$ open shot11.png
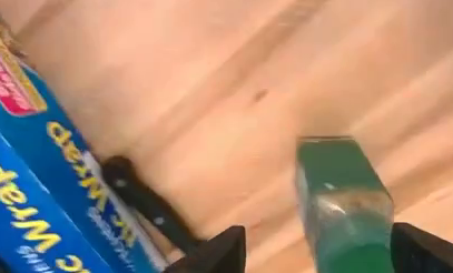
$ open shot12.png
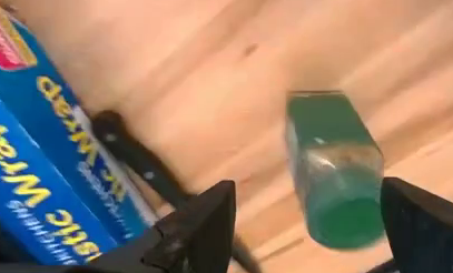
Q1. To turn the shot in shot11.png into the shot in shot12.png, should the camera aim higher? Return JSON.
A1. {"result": "no"}

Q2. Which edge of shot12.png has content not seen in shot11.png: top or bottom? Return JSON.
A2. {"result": "bottom"}

